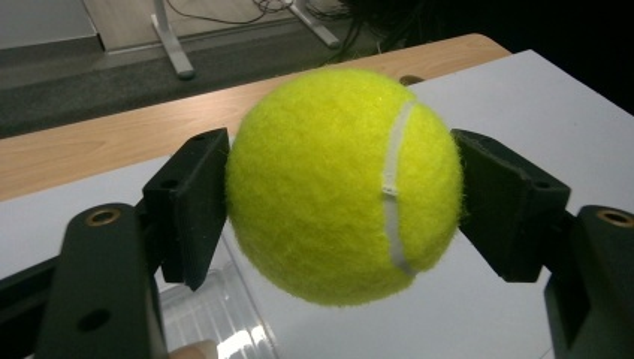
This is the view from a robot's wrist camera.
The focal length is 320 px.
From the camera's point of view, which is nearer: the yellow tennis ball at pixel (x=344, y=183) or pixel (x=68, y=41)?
The yellow tennis ball at pixel (x=344, y=183).

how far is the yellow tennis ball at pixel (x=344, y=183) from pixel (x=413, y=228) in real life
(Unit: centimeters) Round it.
~2cm.

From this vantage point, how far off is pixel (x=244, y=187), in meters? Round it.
~0.09m.

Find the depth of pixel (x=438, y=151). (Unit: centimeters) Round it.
~8cm.

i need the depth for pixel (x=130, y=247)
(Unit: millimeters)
~64mm.

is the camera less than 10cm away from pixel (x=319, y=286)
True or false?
True.

